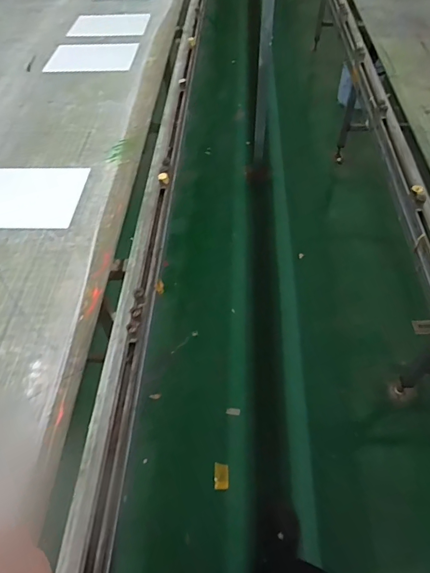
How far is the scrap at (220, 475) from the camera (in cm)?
133.8
